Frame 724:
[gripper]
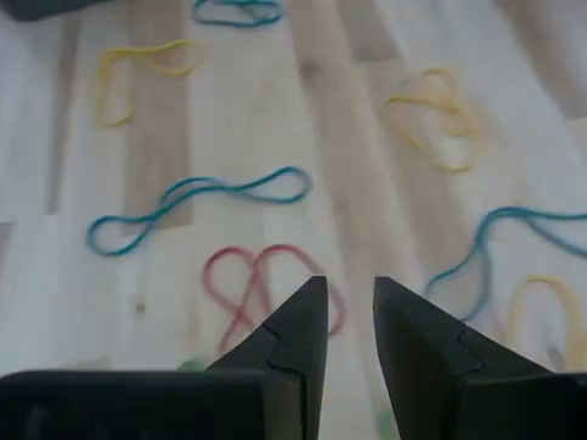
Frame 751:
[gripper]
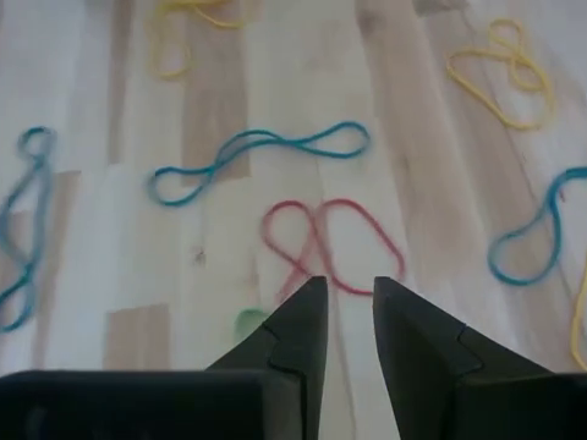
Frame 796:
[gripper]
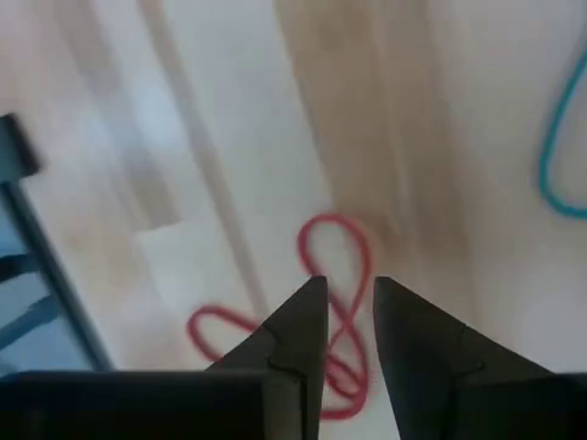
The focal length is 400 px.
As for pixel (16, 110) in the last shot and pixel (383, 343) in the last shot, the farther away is pixel (16, 110) in the last shot.
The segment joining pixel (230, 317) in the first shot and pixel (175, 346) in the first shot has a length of 3.4 centimetres.
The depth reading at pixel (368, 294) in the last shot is 13.0 centimetres.
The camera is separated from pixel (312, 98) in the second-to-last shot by 27.3 centimetres.
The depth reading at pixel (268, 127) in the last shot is 12.4 centimetres.
